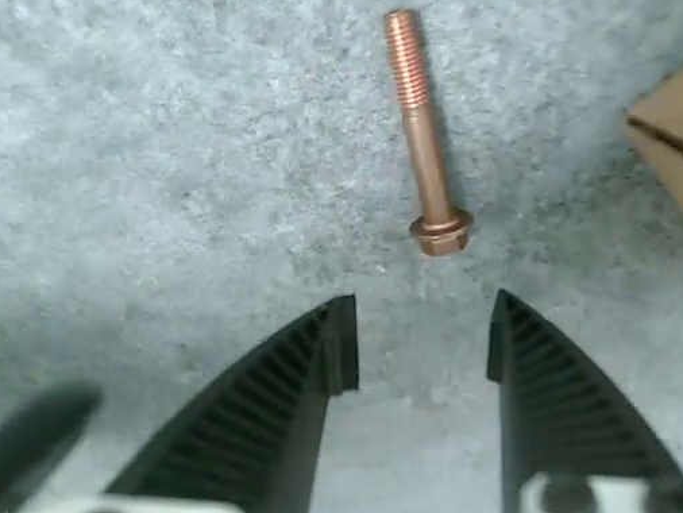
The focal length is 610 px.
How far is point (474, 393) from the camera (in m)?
0.236
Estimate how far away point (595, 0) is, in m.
0.181
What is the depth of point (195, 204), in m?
0.192
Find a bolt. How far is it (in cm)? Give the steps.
Position in the image: (424, 143)
Endpoints: (413, 11), (444, 254)
Apparent size = √((444 − 413)² + (254 − 11)²) = 245 px
Actual size ≈ 7.6 cm
Distance = focal length × actual size / apparent size = 610 × 7.6 / 245 = 18.9 cm
